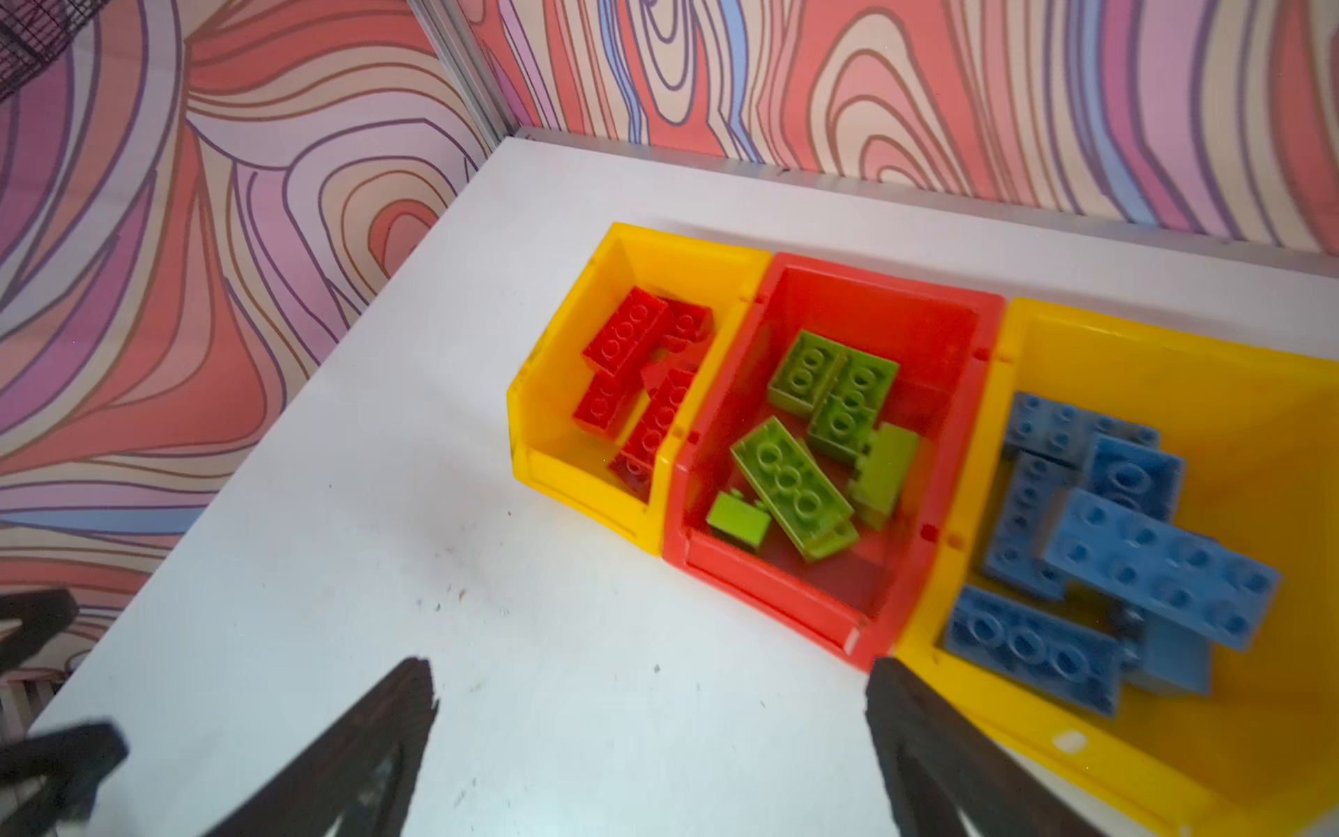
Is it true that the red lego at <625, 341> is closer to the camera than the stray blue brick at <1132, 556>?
no

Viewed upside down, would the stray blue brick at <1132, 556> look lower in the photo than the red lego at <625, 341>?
no

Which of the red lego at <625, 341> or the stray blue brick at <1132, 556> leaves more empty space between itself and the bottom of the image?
the red lego

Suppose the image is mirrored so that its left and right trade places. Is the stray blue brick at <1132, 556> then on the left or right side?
left

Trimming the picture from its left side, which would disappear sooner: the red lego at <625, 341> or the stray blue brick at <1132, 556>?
the red lego

